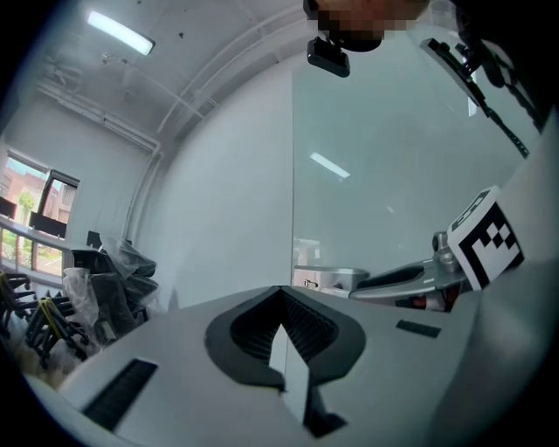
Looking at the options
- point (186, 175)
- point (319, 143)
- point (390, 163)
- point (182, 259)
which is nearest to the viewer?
point (390, 163)

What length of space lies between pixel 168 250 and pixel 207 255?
73.3cm

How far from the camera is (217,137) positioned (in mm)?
1041

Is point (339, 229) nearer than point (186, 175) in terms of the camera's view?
Yes

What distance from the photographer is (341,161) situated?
31.2 centimetres

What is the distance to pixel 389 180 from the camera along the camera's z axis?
227mm

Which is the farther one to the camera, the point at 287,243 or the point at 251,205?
the point at 251,205

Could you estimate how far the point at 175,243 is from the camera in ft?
3.053

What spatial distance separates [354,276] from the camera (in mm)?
214

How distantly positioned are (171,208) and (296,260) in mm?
1517

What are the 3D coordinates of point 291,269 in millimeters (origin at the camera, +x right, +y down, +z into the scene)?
(33, 135, 376)

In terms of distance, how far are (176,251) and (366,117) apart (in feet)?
4.376

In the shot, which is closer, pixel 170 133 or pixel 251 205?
pixel 251 205

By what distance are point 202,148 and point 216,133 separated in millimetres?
232

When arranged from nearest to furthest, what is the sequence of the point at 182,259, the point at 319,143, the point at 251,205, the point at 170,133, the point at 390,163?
the point at 390,163 → the point at 319,143 → the point at 251,205 → the point at 182,259 → the point at 170,133

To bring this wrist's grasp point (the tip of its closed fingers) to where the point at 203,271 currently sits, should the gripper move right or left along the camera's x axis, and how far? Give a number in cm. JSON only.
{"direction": "left", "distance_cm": 42.4}

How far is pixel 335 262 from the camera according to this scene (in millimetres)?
274

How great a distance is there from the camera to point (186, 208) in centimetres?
95.4

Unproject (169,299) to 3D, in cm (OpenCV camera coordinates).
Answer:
(-94.0, 64.4, 84.0)

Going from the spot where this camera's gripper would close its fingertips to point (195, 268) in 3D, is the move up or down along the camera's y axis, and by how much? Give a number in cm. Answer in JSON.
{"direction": "down", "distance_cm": 21.6}

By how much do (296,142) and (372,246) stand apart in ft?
1.415

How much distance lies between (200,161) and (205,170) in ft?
0.941

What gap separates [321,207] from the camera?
0.329 metres

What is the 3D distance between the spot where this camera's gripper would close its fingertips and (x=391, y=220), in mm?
242

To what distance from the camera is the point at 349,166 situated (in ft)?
0.968

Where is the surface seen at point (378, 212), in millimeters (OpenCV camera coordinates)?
(202, -23, 234)

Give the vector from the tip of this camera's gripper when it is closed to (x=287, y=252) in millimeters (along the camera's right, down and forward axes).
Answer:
(16, 36, 291)
